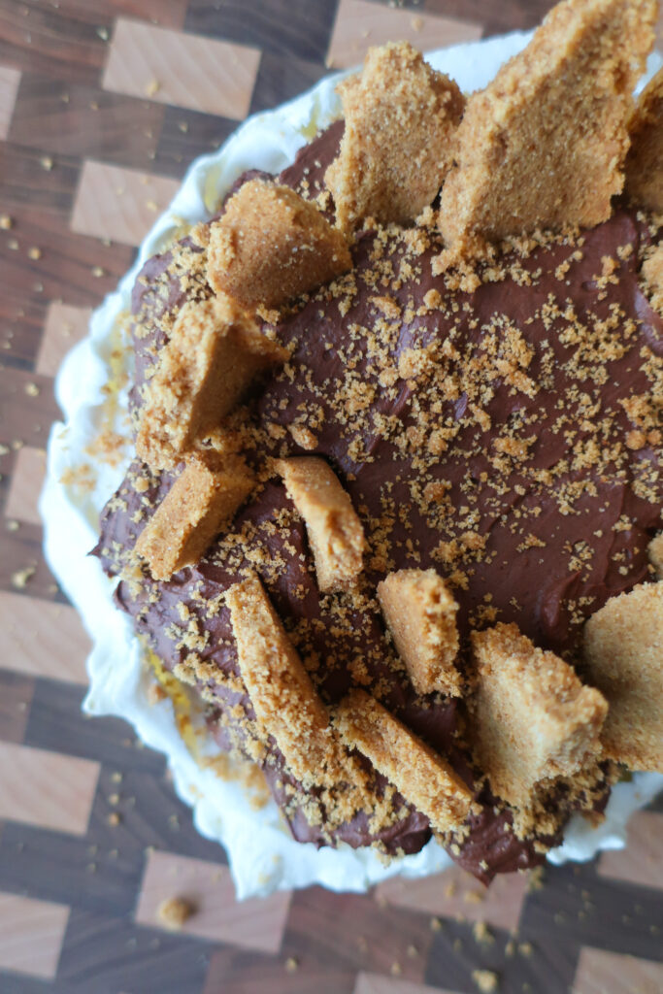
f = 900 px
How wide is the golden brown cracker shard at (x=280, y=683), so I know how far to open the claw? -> It's about 14 millimeters across.
